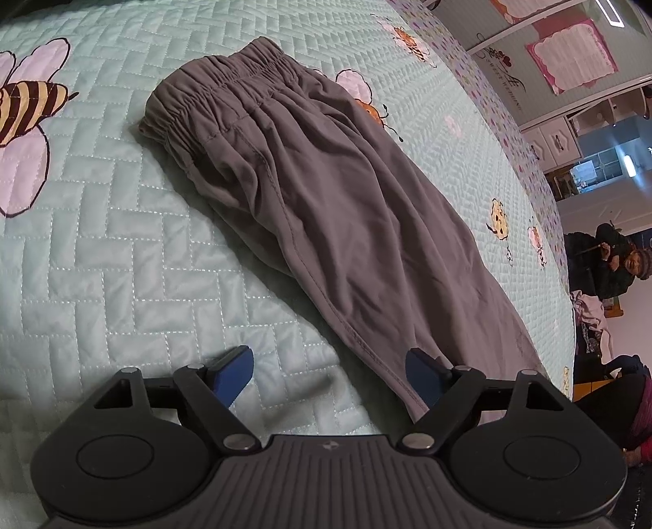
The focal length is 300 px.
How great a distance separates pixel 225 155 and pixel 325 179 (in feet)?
0.211

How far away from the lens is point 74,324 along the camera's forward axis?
101 mm

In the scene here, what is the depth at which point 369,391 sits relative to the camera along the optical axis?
199mm

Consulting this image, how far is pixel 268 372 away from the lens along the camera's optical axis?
6.20 inches

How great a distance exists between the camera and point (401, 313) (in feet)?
0.629

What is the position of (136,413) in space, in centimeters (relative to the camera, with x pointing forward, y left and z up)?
(6.2, 5.0, -3.5)

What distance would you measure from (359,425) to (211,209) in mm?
163

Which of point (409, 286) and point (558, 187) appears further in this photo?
point (558, 187)

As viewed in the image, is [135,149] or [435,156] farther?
[435,156]

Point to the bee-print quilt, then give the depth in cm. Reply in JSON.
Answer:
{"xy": [102, 264], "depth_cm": 11.5}

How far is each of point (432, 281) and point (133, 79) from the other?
25.5 cm

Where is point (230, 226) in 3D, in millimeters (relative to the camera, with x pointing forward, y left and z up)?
(159, 54, 29)

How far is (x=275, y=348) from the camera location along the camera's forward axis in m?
0.164

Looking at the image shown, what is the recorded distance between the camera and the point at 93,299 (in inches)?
4.29

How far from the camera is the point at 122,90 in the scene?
130 mm

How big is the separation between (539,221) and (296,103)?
93.2 centimetres

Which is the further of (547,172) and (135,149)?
(547,172)

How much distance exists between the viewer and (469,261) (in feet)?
0.988
